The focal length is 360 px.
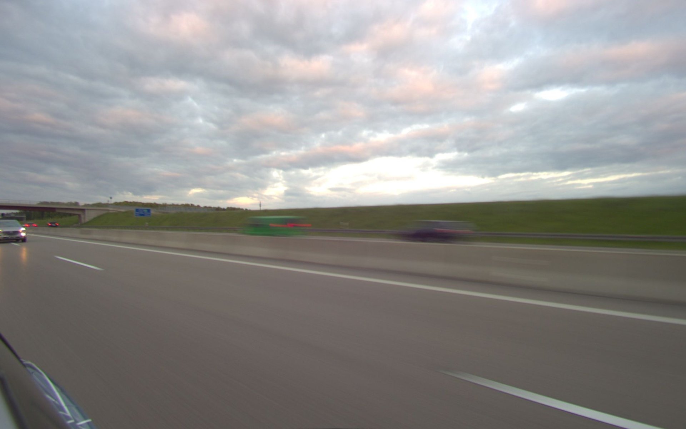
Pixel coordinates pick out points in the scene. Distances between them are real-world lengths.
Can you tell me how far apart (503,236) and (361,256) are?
471 inches

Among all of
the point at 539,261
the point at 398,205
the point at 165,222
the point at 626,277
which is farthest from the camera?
the point at 165,222

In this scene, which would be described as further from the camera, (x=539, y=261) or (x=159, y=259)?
(x=159, y=259)

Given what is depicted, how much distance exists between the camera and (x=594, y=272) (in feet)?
22.0

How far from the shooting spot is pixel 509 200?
3218cm

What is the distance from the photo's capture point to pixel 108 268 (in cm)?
1142

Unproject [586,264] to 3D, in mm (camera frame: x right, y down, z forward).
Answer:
(4757, 938, 6801)

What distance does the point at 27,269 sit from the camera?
1150 centimetres

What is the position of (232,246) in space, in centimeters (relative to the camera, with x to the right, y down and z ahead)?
(-444, 138, 1511)

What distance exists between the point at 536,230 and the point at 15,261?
3080cm

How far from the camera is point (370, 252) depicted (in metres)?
10.2

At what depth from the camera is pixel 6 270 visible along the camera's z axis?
37.9 ft

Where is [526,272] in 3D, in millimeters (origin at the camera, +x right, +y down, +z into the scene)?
(3929, 1192, 7439)

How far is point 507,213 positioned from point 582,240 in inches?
272

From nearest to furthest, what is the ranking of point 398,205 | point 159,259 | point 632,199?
point 159,259
point 632,199
point 398,205

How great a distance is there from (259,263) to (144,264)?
4185 millimetres

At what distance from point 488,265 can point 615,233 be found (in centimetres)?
2184

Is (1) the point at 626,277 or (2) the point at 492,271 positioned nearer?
(1) the point at 626,277

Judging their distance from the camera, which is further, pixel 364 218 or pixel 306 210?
pixel 306 210

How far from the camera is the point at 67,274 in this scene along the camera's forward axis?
10.2 metres

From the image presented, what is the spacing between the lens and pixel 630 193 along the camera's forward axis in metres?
26.4

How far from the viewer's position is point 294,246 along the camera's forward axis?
12.5 m

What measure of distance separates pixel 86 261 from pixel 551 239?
27619mm
